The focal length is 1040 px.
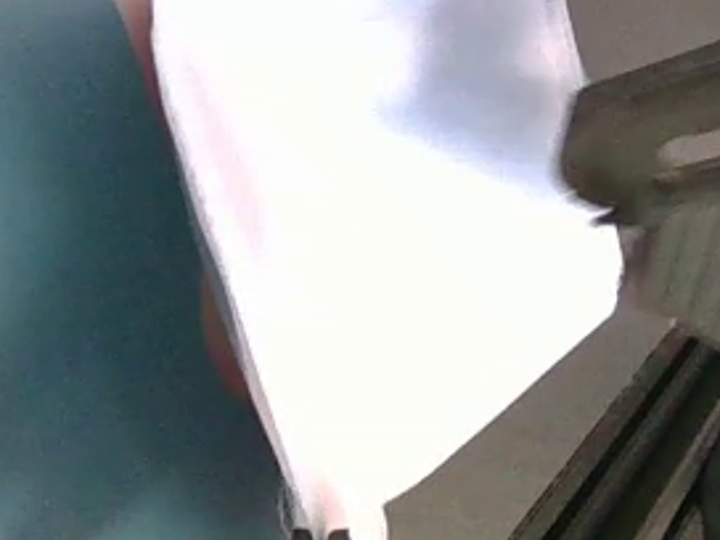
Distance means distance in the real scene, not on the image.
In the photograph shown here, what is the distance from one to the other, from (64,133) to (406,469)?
3.05 inches

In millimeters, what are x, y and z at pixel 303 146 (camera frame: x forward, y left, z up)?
(140, 8, 17)

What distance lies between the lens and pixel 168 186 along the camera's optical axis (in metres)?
0.13

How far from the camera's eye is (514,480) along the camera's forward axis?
0.728 ft

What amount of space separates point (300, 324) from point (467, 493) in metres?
0.08

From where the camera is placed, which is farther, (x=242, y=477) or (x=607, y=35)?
(x=607, y=35)

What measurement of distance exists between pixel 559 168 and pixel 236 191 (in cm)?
4.8

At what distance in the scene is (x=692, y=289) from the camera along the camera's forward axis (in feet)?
0.41

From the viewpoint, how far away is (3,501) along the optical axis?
0.11 metres

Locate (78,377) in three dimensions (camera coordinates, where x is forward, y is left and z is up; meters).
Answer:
(0.119, 0.033, -0.012)

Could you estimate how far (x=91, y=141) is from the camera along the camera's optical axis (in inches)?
4.66

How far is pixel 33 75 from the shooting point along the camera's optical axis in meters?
0.11

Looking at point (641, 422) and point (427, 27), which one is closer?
point (427, 27)

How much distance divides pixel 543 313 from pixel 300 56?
6.5 centimetres

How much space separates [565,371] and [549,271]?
0.07 m

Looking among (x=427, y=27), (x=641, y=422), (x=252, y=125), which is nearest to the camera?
(x=252, y=125)

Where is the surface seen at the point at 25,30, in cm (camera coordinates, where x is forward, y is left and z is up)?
(10.9, 3.6, 2.6)

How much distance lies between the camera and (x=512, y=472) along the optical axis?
0.22 m

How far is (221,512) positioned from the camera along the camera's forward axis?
0.461ft

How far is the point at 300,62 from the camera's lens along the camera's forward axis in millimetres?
140

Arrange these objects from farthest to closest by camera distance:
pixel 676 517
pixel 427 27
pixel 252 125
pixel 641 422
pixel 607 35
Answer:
1. pixel 676 517
2. pixel 641 422
3. pixel 607 35
4. pixel 427 27
5. pixel 252 125

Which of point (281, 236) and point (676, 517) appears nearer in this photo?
point (281, 236)
